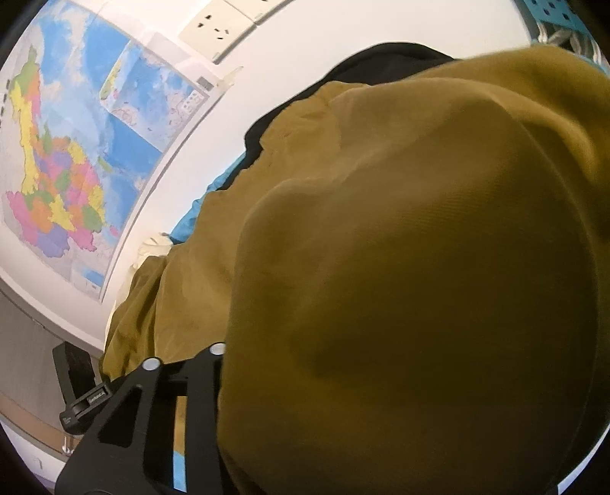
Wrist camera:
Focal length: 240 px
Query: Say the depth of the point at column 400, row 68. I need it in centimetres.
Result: 18.9
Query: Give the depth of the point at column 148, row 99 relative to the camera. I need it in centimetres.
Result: 26.1
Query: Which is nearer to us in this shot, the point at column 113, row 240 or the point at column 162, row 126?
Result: point at column 162, row 126
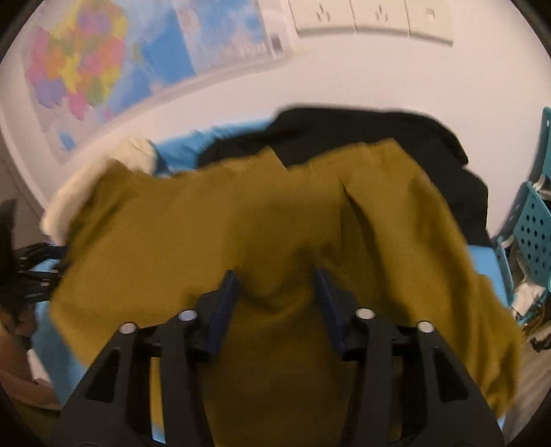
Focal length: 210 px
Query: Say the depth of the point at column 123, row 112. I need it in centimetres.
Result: 33.6
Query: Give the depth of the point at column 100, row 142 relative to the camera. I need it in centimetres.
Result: 40.2
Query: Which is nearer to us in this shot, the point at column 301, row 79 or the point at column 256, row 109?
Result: point at column 301, row 79
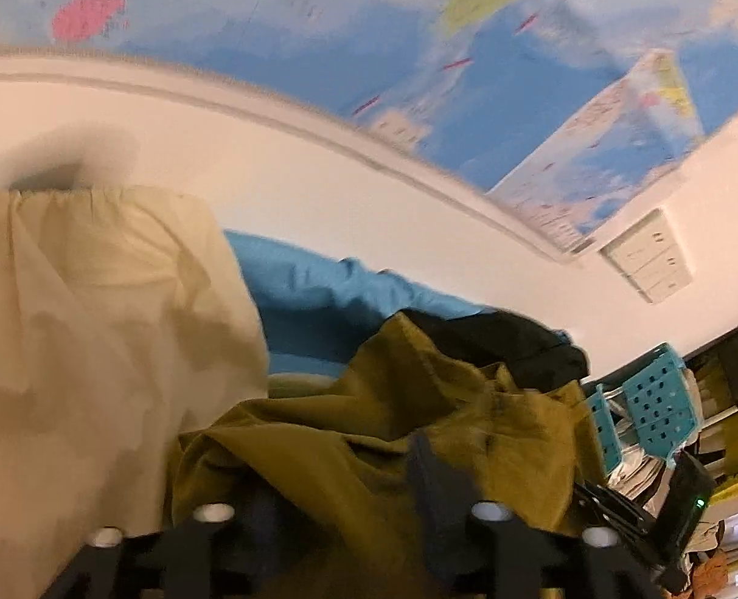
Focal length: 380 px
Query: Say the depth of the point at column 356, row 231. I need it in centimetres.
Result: 28.6
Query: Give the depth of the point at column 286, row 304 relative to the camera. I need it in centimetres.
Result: 28.8
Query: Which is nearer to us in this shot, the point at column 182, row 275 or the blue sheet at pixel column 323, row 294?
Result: point at column 182, row 275
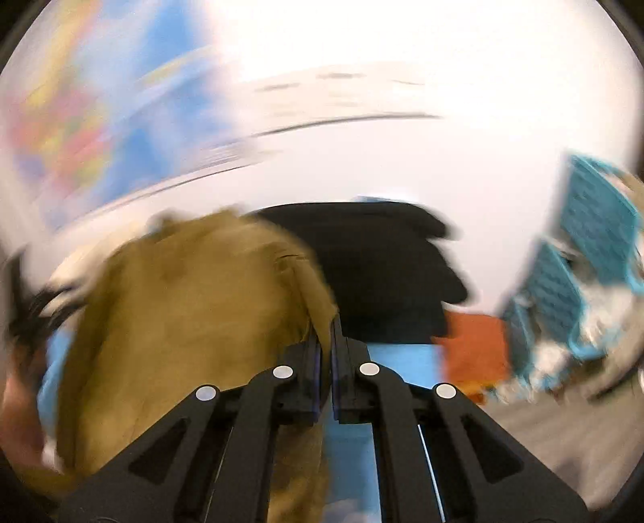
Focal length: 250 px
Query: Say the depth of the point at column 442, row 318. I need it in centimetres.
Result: 27.6
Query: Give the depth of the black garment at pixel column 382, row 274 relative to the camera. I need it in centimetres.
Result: 30.2
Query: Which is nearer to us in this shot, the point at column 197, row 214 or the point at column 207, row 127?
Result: point at column 207, row 127
